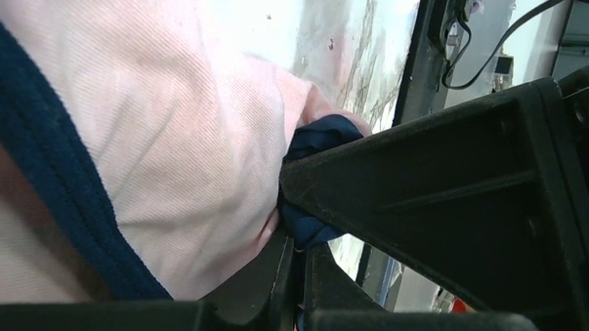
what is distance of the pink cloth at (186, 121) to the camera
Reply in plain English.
In this image, the depth of the pink cloth at (186, 121) is roughly 9.0 cm.
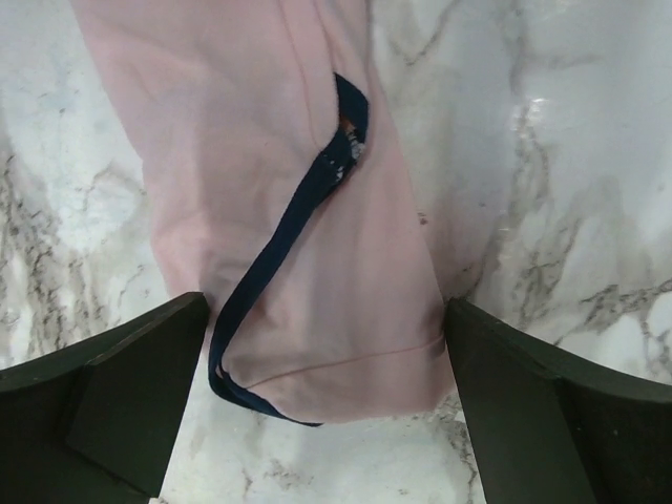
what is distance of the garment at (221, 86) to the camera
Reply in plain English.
In this image, the depth of the garment at (221, 86) is roughly 13.2 cm.
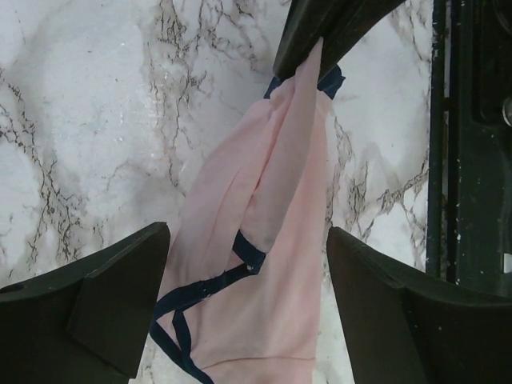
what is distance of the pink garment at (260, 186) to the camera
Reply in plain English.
In this image, the depth of the pink garment at (260, 186) is roughly 11.4 cm.
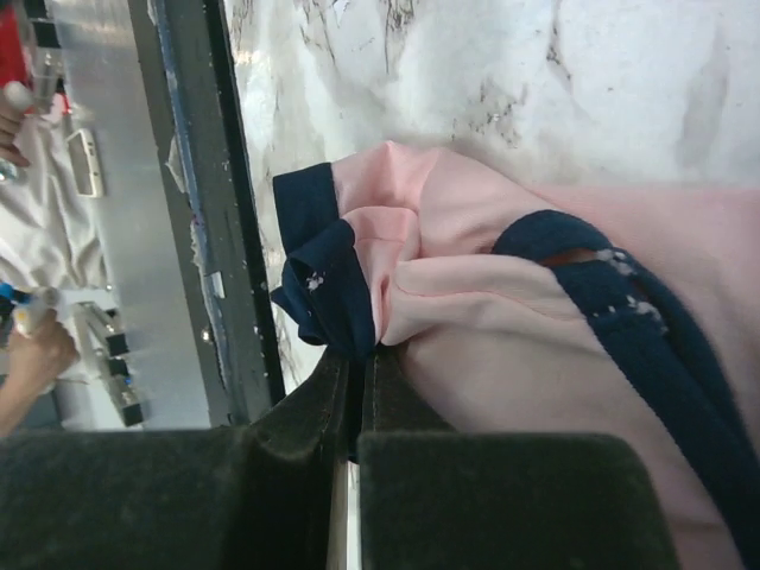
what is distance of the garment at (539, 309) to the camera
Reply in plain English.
In this image, the depth of the garment at (539, 309) is roughly 7.9 cm.
